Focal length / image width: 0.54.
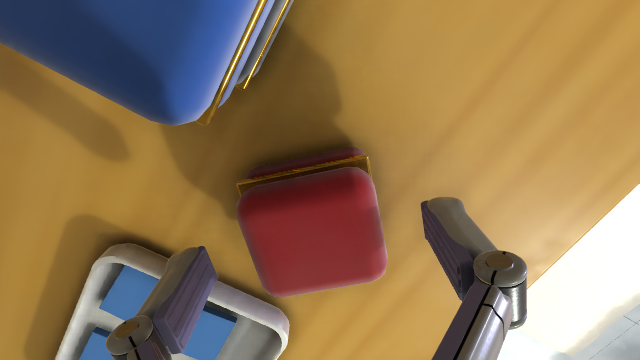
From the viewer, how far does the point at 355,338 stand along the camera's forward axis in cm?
19.7

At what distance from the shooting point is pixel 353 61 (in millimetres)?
137

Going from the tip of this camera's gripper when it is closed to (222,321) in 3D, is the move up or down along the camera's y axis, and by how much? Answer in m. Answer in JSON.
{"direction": "down", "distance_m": 0.048}

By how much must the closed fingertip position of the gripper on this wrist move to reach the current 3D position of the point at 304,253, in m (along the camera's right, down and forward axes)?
(-0.004, 0.002, 0.001)

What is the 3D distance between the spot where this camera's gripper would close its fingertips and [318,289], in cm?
2.0

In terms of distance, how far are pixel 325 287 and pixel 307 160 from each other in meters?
0.050

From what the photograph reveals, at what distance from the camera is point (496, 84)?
0.460 ft

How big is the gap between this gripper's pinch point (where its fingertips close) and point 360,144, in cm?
5.0

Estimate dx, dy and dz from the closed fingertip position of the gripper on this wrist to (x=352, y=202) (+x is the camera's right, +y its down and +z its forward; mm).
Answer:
(13, -17, -8)

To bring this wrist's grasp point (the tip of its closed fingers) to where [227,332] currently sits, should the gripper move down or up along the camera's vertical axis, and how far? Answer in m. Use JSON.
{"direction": "down", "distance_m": 0.055}

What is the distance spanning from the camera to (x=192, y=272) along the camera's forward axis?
0.394 feet

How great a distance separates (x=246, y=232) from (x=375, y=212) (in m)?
0.047

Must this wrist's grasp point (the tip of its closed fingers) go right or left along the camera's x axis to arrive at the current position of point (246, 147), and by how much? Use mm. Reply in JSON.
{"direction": "left", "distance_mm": 30}

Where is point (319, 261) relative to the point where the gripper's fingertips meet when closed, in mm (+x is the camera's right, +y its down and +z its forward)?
(2, 5, 2)

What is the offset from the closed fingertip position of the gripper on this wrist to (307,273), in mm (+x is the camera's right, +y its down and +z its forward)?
(-3, 10, 4)

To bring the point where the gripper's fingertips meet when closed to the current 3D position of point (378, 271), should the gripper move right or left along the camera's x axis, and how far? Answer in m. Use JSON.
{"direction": "right", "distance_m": 0.024}

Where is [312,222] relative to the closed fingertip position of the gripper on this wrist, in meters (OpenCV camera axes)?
(0.000, -0.010, -0.004)

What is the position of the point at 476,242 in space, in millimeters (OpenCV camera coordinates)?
(43, 17, 97)

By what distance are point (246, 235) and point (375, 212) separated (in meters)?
0.047

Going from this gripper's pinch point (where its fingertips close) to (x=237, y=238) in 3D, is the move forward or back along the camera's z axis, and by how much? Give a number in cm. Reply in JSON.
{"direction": "forward", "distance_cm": 4.3}
